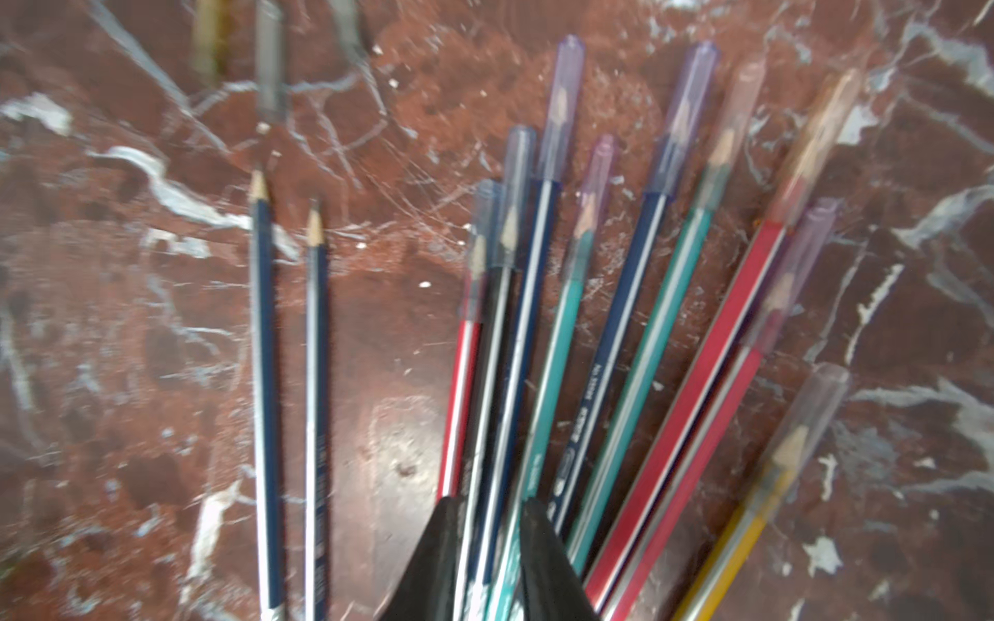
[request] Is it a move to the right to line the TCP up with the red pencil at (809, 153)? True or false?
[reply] true
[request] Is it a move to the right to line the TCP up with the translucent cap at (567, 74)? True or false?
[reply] true
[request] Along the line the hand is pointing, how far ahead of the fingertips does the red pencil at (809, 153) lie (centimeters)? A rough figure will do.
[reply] The along-axis distance from the fingertips to the red pencil at (809, 153) works out to 5 centimeters.
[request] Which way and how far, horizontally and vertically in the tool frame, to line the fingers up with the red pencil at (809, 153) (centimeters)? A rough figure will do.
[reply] The alignment correction needed for the red pencil at (809, 153) in the gripper's frame is 10 centimeters to the right and 8 centimeters up.
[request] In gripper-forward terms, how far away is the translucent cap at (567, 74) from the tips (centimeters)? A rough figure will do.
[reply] The fingertips would draw even with the translucent cap at (567, 74) after a forward move of 8 centimeters.
